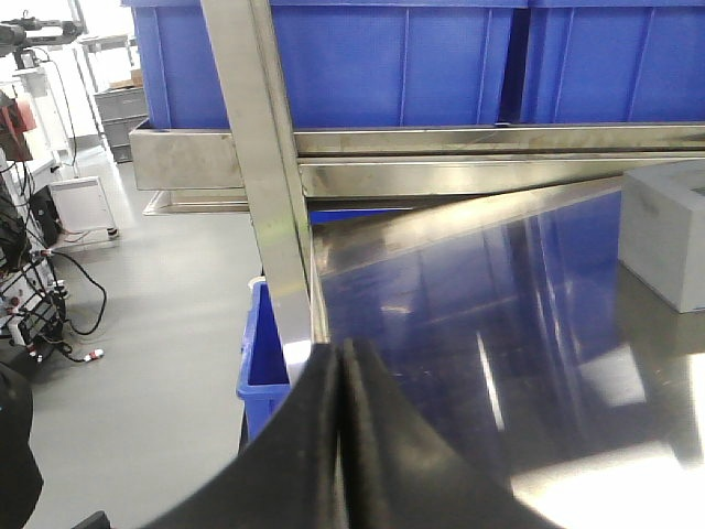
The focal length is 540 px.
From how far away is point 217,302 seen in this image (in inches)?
89.74

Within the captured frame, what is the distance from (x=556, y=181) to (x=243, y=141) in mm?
373

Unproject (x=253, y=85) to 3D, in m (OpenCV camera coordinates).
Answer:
(-0.090, -0.172, 0.601)

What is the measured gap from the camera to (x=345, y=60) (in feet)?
2.105

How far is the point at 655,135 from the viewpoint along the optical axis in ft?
2.147

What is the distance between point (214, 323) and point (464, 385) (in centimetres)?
187.8

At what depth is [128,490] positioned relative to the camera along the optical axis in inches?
56.48

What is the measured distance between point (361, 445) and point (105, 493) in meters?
1.611

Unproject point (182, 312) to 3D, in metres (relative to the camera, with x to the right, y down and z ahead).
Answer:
(-0.628, 0.288, 2.239)

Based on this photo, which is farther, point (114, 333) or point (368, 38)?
point (114, 333)

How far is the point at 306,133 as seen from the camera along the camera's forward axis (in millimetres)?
649

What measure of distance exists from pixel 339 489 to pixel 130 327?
7.507 ft

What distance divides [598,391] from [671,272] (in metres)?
0.127

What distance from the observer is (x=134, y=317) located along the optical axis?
2253 millimetres

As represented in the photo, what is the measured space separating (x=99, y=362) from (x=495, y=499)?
7.099 feet

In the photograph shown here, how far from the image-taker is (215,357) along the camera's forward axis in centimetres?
192.6

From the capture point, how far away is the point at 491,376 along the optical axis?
0.359 metres

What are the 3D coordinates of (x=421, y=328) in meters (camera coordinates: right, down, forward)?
(0.065, 0.067, 0.419)

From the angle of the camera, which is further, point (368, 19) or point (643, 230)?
point (368, 19)

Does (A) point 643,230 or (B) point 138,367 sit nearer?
(A) point 643,230

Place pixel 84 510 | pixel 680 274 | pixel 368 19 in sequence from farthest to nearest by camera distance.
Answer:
pixel 84 510 > pixel 368 19 > pixel 680 274

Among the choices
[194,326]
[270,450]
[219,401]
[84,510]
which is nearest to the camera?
[270,450]

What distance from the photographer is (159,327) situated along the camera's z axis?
216.2 centimetres
